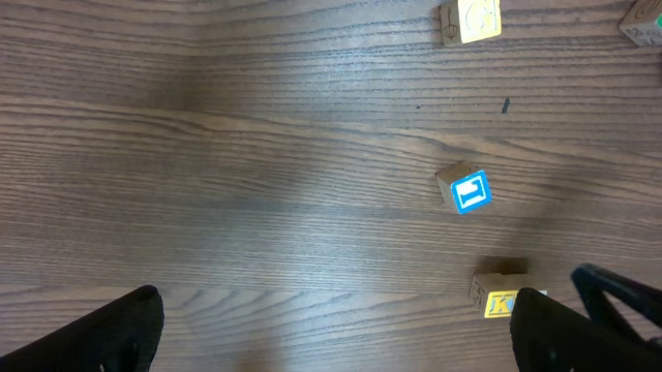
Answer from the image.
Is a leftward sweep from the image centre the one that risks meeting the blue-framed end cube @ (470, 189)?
No.

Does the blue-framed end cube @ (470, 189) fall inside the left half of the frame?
No.

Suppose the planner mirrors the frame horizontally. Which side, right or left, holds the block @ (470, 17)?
Left.

